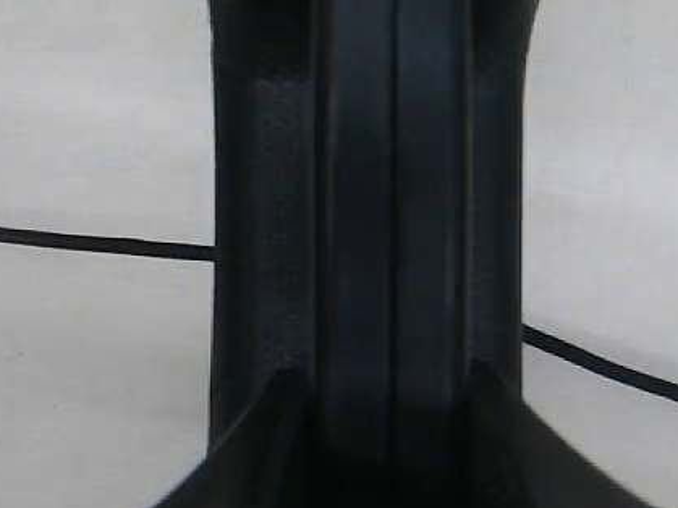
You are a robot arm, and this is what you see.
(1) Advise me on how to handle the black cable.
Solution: Hold it gently; don't kink or yank it.
(2) Estimate the distance from the camera to the point near (x=392, y=127).
Solution: 10.3 cm
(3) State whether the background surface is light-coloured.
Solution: Yes, it is.
(4) Is the camera more than 70 cm away from the surface at (x=127, y=240)? (Y/N)
Solution: N
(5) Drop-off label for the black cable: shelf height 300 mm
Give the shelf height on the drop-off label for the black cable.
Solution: The label gives a shelf height of 300 mm.
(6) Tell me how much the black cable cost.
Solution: Can't tell from the photo.
(7) I need the actual distance from the surface at (x=563, y=49) to the point near (x=392, y=127), not the on-screen one.
Solution: 23.4 cm
